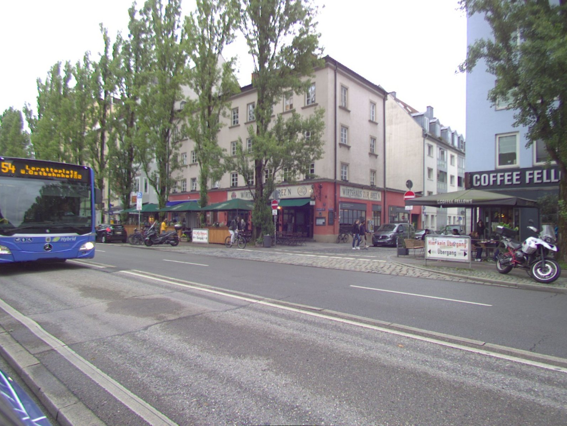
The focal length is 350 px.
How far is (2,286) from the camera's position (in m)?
7.63

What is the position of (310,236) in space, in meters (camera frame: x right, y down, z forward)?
(2.11, 1.76, 27.47)

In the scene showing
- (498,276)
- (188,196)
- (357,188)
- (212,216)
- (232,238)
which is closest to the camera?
(498,276)

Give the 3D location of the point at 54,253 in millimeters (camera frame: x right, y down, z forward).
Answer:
(-6338, 1078, 9914)

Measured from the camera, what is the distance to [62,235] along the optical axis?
33.3 ft

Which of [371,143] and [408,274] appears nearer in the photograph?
[408,274]

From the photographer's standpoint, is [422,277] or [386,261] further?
[386,261]

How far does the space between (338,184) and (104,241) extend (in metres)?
18.3

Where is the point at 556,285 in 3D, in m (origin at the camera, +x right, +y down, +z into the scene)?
(6.48, 1.67, 8.26)

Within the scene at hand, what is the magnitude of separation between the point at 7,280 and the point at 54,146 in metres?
44.2

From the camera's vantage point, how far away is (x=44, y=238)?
9776mm

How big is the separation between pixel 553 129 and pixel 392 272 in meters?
7.22

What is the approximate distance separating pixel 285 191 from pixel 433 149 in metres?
23.3

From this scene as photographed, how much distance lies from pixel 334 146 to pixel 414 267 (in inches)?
672

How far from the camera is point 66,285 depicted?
7477 mm

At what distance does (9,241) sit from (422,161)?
3937 cm

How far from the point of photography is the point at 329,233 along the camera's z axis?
26.8 metres

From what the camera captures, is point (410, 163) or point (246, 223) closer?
point (246, 223)

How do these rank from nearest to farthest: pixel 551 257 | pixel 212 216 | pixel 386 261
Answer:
pixel 551 257
pixel 386 261
pixel 212 216

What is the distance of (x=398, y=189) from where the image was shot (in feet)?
138

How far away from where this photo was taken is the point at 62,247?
10.1m

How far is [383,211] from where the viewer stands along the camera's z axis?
33371mm

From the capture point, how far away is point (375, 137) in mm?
32525
